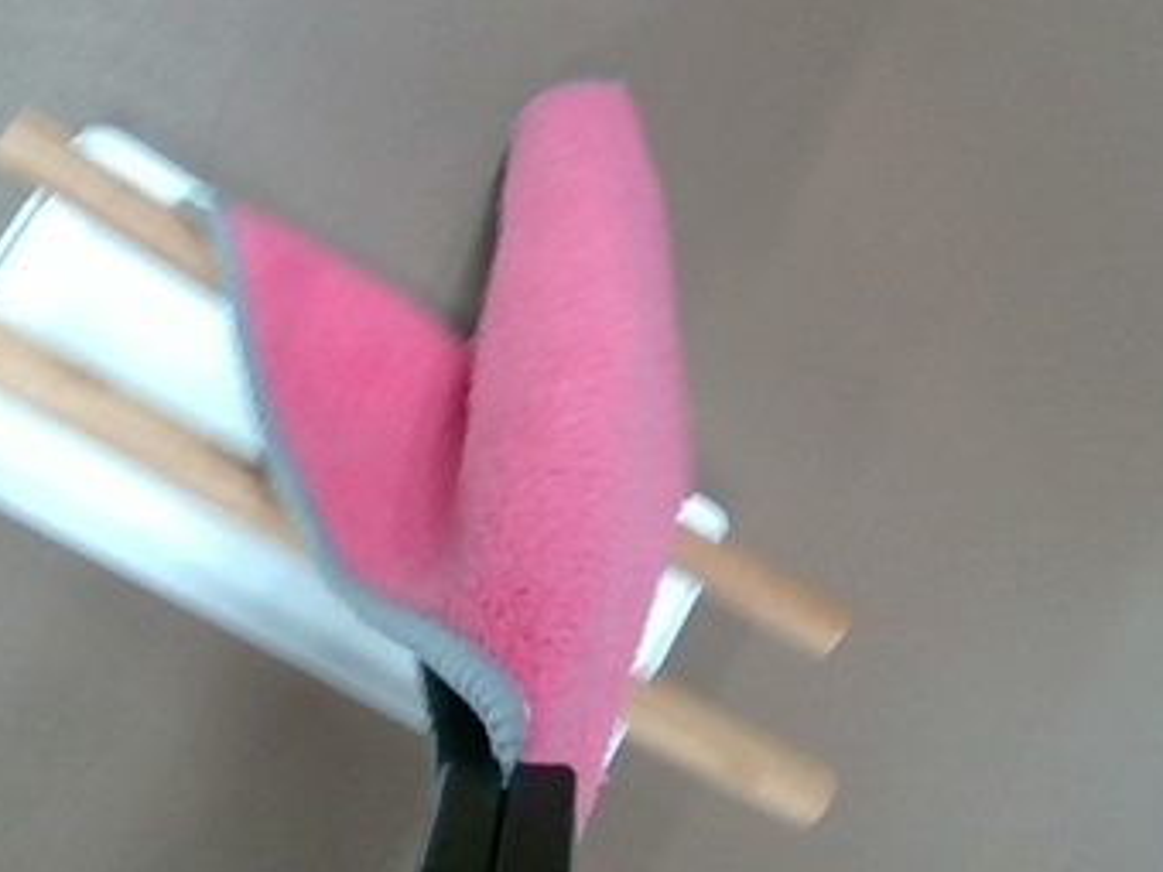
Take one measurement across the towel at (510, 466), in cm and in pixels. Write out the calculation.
Actual span ≈ 8.5 cm
Endpoints: (297, 519), (685, 423)
Apparent span = √((685 - 297)² + (519 - 423)²) = 400 px
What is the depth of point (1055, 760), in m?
0.49
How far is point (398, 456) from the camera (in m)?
0.28
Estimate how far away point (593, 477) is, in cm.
23.8
